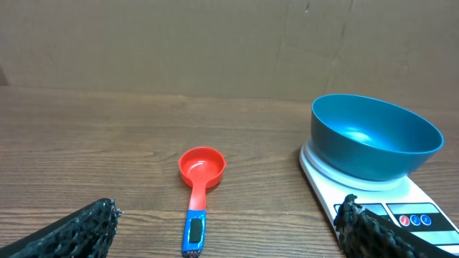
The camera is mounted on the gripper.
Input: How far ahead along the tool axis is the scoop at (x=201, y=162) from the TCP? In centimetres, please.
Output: The scoop at (x=201, y=162) lies ahead of the gripper tips, along the gripper axis, by 22.8 centimetres.
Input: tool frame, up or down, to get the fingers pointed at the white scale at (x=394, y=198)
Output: In the end effector's frame, the vertical direction toward the white scale at (x=394, y=198) is down.
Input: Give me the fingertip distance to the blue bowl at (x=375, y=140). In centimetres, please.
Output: Measured from the fingertips, the blue bowl at (x=375, y=140) is 38.2 centimetres away.
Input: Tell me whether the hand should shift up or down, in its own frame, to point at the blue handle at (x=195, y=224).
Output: In the gripper's frame, pointing straight at the blue handle at (x=195, y=224) requires the gripper to move down.
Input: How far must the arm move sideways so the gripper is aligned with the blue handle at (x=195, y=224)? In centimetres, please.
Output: Laterally, the blue handle at (x=195, y=224) lies away from the gripper tips by 3.9 centimetres to the left.
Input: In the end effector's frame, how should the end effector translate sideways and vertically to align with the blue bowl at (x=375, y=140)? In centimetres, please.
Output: To line the gripper up with the blue bowl at (x=375, y=140) in its own frame, it should move 24.3 centimetres to the right and 11.5 centimetres down.
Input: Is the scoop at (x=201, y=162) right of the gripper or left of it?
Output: To grasp the scoop at (x=201, y=162), the jaws have to slide left.
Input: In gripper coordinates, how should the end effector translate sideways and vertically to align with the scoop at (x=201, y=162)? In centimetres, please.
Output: The in-plane displacement from the gripper axis to the scoop at (x=201, y=162) amounts to 4.3 centimetres to the left and 13.0 centimetres down.
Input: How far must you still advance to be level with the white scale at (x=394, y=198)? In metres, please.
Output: The gripper's remaining advance to be level with the white scale at (x=394, y=198) is 0.166 metres.
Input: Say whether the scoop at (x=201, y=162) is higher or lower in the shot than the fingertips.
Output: The scoop at (x=201, y=162) is higher in the shot.
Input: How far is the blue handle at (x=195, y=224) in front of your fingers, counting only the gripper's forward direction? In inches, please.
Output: The along-axis distance from the fingertips to the blue handle at (x=195, y=224) works out to 4.6 inches.
